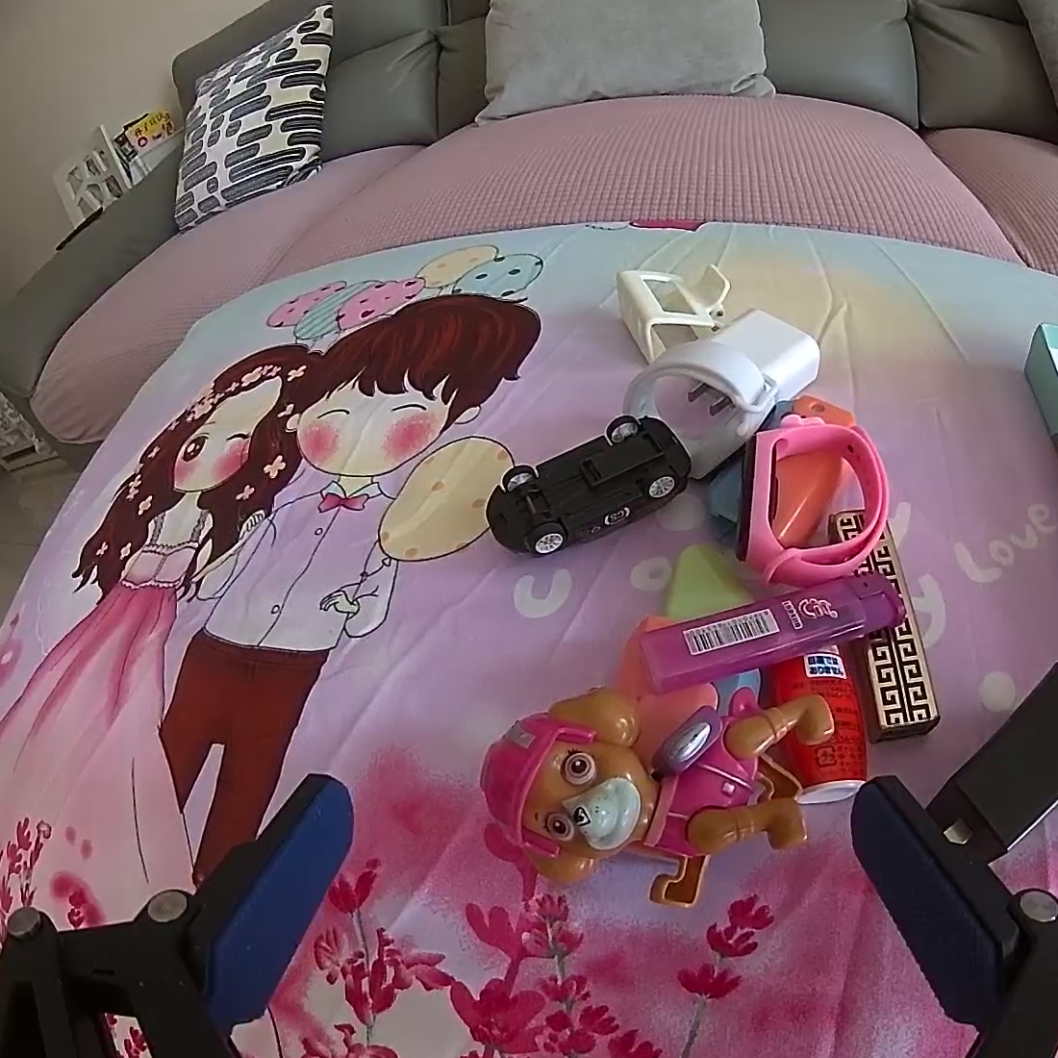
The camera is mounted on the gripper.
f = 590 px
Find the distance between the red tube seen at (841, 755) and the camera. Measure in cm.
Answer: 15.1 cm
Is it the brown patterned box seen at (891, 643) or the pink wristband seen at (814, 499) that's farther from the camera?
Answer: The pink wristband
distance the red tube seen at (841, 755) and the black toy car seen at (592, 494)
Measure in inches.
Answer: 4.7 in
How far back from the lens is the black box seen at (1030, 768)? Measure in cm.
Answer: 11.9 cm
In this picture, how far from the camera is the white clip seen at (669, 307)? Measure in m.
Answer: 0.246 m
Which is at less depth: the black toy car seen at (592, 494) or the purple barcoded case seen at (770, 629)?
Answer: The purple barcoded case
